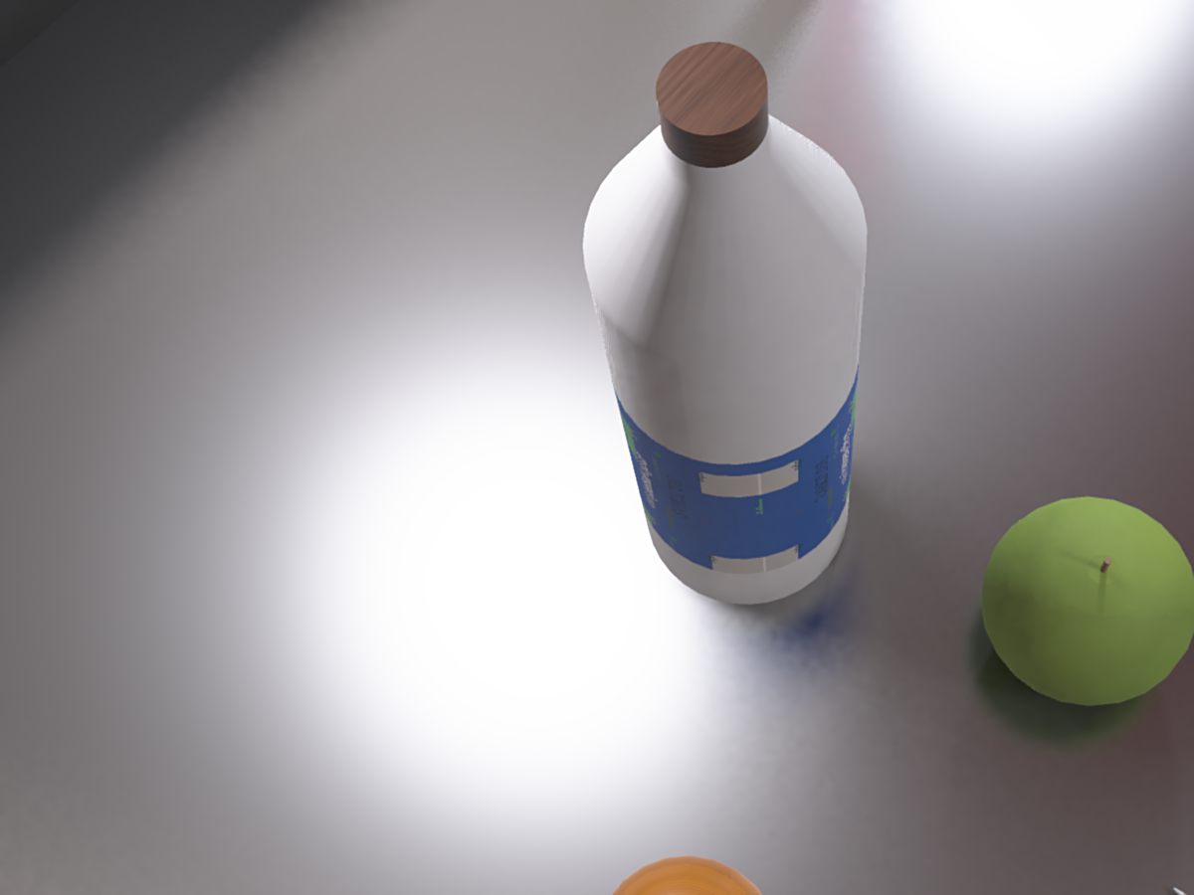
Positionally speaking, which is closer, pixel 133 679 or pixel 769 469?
pixel 769 469

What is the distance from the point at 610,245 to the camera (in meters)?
0.502

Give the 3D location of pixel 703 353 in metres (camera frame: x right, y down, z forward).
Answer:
(0.032, -0.028, 0.499)

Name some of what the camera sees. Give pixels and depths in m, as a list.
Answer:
- bottle (732, 329): 0.492 m

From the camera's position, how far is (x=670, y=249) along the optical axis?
48.1cm

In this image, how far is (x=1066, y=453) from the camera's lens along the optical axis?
2.373 feet

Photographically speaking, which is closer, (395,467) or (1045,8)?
(395,467)

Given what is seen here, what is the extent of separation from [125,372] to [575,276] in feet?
0.716

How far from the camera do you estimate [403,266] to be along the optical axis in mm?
798

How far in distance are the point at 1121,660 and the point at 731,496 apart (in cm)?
16.2

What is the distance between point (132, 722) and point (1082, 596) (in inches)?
15.74

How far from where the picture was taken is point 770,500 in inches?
23.85

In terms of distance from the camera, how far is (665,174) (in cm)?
46.9

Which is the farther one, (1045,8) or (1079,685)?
(1045,8)

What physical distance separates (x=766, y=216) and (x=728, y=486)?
14.2cm

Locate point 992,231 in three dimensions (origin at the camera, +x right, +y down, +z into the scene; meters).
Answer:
(0.183, -0.100, 0.770)

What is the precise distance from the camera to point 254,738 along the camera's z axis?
71.3 centimetres

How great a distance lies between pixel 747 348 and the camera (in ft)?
1.630
